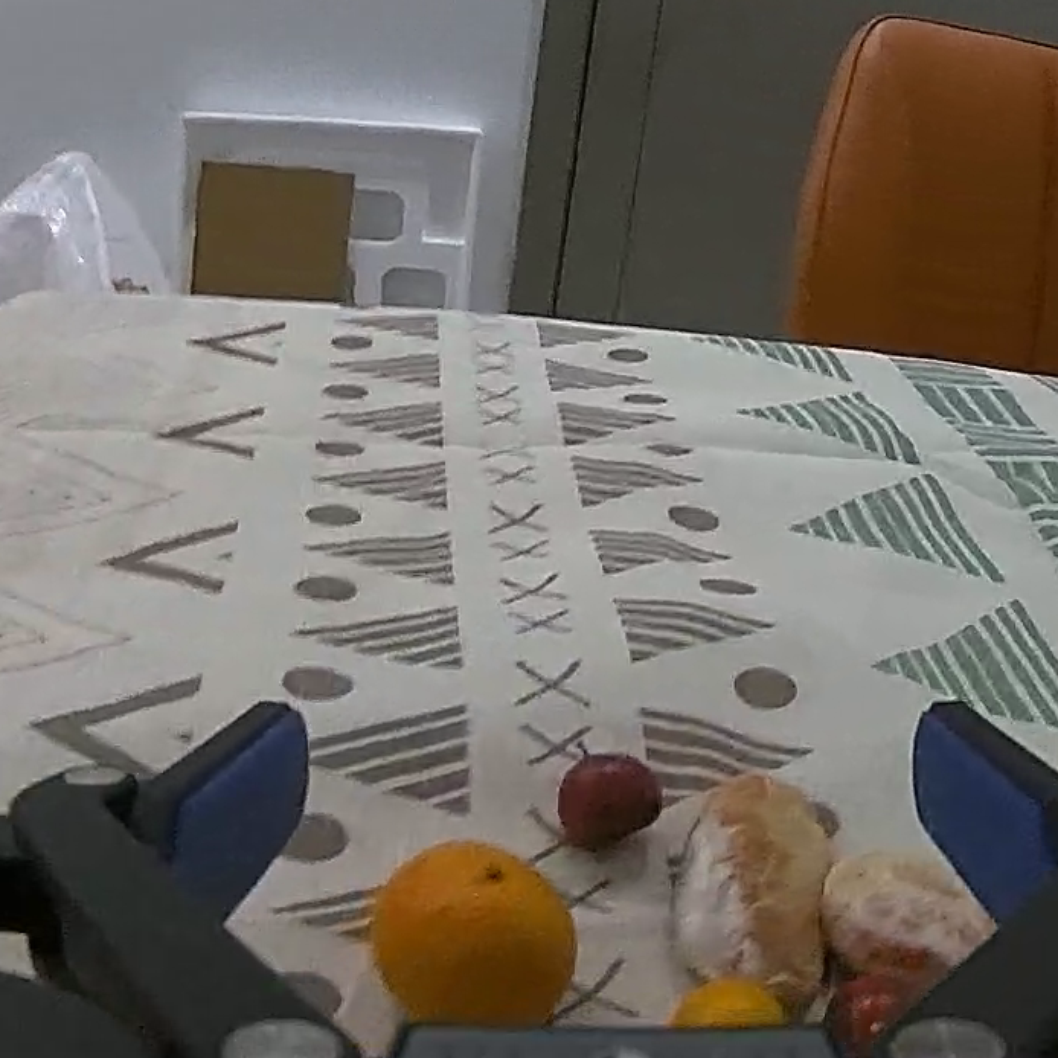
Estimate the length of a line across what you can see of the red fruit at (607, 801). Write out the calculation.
Real size ≈ 2.5 cm
Endpoints: (557, 801), (662, 801)
Apparent size = 662 - 557 = 105 px
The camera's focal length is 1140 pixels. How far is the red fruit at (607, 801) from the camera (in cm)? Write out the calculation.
Depth = focal length × real size / apparent size = 1140 × 2.5 / 105 = 27.1 cm
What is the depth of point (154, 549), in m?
0.344
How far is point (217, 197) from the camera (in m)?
1.627
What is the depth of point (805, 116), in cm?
170.5
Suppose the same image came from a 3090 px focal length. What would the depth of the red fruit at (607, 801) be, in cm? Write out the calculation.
Depth = focal length × real size / apparent size = 3090 × 2.5 / 105 = 73.6 cm
